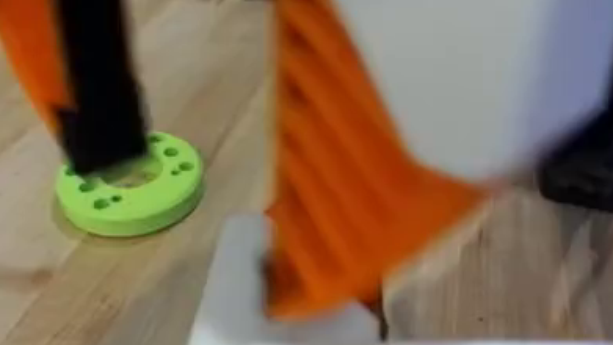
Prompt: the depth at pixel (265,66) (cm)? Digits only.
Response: 53.4

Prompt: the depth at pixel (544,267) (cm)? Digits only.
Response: 36.1

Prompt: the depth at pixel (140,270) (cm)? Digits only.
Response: 35.1

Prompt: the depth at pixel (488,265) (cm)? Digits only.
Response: 36.1

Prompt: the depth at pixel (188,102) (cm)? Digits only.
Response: 48.3

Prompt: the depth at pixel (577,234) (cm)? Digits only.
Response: 38.5

